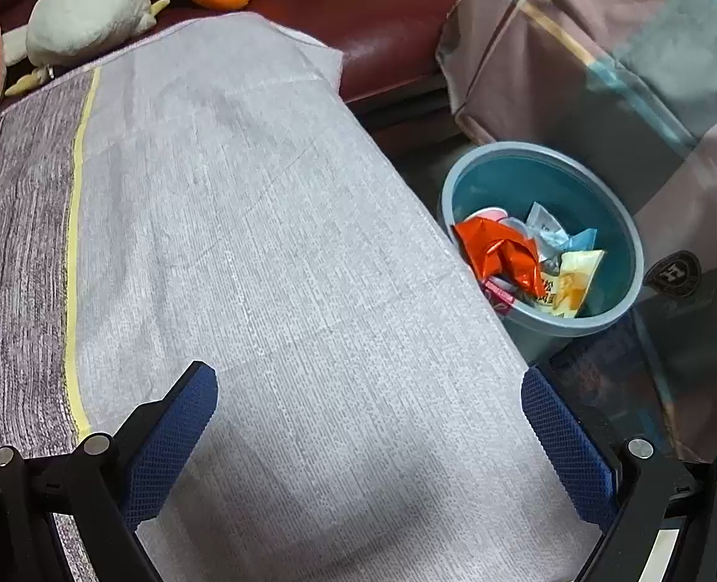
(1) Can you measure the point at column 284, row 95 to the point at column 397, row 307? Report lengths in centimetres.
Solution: 23.4
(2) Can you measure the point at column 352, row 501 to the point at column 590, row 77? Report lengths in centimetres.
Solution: 45.2
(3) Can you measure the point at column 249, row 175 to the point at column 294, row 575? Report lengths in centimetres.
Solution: 26.4
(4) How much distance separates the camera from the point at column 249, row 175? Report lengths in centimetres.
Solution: 26.9
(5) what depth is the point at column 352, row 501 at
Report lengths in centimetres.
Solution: 17.0
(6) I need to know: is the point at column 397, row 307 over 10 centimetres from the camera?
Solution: Yep.
